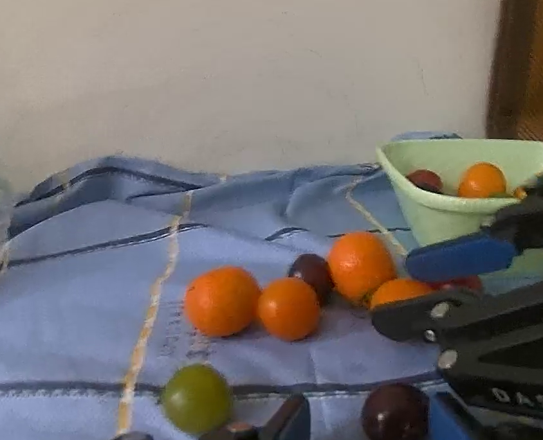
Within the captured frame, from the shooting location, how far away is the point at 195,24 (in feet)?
1.274

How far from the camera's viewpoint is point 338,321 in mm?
232

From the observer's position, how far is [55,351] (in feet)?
0.757

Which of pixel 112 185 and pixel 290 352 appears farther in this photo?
pixel 112 185

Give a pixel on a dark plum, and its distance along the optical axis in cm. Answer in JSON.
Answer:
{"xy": [312, 274], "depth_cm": 24.0}

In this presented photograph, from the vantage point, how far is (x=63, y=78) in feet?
1.269

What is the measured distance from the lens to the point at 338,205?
0.396 m

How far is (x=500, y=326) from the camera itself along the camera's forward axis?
12.8 centimetres

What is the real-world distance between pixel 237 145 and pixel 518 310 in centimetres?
34.3

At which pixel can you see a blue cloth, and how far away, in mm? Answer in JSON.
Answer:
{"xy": [45, 304], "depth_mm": 280}

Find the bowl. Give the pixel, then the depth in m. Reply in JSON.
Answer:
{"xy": [430, 212], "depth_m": 0.246}

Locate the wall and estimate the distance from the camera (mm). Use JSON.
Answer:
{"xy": [237, 13], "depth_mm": 389}

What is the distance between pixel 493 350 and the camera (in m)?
0.115

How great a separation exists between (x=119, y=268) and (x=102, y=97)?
0.173m

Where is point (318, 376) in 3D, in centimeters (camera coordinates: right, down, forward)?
(1.9, 6.6, 19.5)

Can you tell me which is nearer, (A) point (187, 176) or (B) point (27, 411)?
(B) point (27, 411)

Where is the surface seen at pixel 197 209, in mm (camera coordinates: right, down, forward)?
(-60, -10, 390)

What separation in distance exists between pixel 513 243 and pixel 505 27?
1.067 ft

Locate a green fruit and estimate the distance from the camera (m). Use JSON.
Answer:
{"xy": [195, 398], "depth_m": 0.166}

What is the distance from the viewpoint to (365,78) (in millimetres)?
425

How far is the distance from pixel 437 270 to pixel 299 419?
0.352 feet

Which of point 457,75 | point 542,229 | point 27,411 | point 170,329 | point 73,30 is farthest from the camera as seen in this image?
point 457,75
